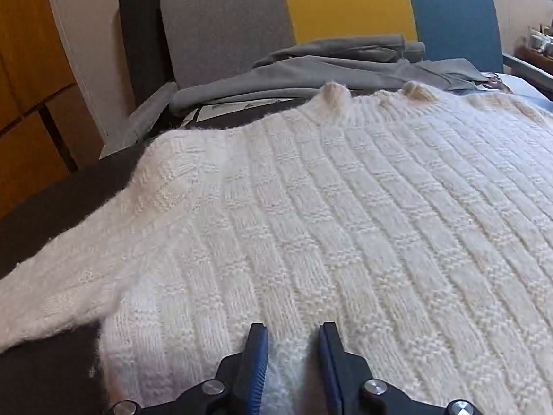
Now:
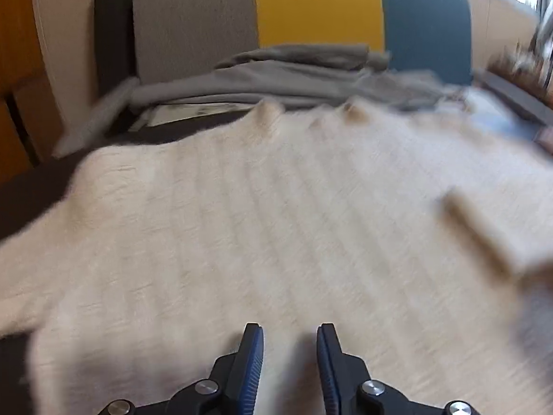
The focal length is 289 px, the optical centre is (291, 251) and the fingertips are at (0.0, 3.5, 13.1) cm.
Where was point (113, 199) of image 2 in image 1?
[185, 181]
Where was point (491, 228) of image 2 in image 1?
out of view
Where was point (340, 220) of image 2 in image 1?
[430, 193]
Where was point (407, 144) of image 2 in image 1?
[471, 122]
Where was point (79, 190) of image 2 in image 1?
[145, 174]
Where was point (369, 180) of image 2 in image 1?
[448, 155]
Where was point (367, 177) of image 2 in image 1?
[445, 152]
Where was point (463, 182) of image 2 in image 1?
[530, 157]
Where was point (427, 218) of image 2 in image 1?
[506, 190]
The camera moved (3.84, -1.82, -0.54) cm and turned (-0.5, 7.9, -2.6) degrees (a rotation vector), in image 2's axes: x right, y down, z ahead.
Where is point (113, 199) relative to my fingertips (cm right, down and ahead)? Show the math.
Match in image 1: (185, 181)
Lens distortion: too large to triangulate
Depth by eye ≈ 20.4 cm
Right of the camera ≈ -14.8 cm
Down from the camera ≈ -4.3 cm
Offset = (right, down, depth) − fingertips = (-14.8, -4.3, 20.4) − (0.0, 3.5, 13.1) = (-14.8, -7.8, 7.3) cm
Would closing now pinch that exact spot? no
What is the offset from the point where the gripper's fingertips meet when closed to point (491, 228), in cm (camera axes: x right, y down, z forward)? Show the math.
Match in image 1: out of view, so can't triangulate
Depth by eye ≈ 17.3 cm
Right of the camera ≈ 14.5 cm
Down from the camera ≈ -1.7 cm
Offset = (right, down, depth) − fingertips = (14.5, -1.7, 17.3) − (0.0, 3.5, 13.1) = (14.5, -5.2, 4.2) cm
Would closing now pinch that exact spot? no
